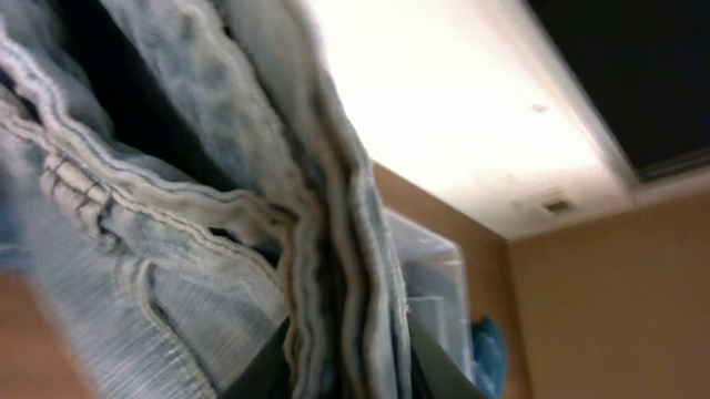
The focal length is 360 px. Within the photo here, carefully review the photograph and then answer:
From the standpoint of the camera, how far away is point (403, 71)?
57.8cm

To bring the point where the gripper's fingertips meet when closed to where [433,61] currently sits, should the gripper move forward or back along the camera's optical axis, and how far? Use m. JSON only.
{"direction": "forward", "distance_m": 0.464}

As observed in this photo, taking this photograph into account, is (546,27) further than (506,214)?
No

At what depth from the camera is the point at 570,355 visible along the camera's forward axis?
94.6cm

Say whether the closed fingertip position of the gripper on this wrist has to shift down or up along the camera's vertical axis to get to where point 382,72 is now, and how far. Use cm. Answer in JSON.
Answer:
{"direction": "up", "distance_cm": 24.1}

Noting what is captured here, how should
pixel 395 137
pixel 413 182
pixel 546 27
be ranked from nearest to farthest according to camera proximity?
pixel 546 27 < pixel 395 137 < pixel 413 182

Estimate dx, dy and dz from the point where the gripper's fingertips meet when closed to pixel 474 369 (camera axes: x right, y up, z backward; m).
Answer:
(0.241, -0.317, -0.646)

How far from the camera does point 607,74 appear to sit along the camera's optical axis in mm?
582

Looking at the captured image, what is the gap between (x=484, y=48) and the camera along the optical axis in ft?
1.752

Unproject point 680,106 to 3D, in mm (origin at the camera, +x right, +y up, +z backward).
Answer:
(582, 169, -643)

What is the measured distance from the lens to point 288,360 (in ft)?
0.224

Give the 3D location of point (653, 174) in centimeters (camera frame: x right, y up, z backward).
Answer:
(67.9, 6.0, -81.8)

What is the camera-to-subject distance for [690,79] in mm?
590

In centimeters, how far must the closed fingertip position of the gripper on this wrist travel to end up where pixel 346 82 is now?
55.8

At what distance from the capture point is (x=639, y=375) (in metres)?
0.846

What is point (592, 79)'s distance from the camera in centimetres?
59.1

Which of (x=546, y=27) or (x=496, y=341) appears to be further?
(x=496, y=341)

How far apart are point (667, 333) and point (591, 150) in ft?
1.605

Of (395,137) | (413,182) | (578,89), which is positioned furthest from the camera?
(413,182)

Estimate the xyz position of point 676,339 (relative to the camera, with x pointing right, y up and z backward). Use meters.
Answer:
(0.734, -0.322, -0.824)

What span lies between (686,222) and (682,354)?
1.012 feet

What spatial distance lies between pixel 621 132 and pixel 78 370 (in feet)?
3.017

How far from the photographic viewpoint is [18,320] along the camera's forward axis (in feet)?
1.083

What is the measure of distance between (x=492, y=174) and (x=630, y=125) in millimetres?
272

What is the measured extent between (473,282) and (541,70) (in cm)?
54.1

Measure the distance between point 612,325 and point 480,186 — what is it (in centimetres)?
49.8

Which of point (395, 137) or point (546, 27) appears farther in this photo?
point (395, 137)
